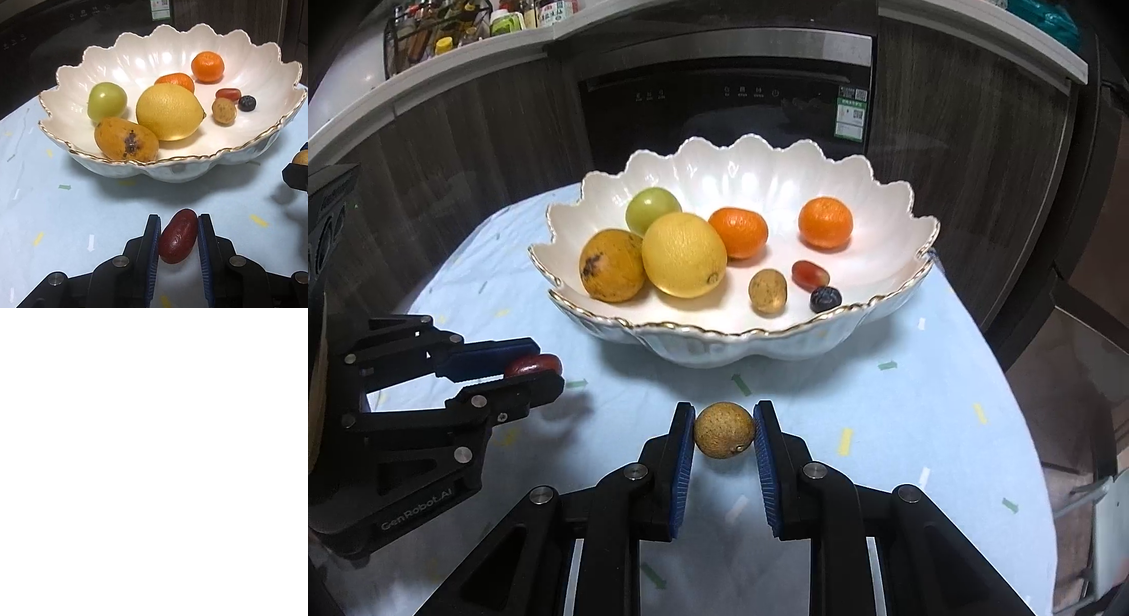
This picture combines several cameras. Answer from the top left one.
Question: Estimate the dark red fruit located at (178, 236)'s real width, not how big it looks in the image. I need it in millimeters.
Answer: Best guess: 18 millimeters.

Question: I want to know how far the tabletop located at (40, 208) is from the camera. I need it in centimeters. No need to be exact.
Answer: Depth: 18 centimeters.

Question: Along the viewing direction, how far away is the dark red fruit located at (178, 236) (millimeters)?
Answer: Close to 110 millimeters.

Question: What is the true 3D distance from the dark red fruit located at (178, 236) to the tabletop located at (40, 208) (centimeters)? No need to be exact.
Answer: Around 15 centimeters, point to point.

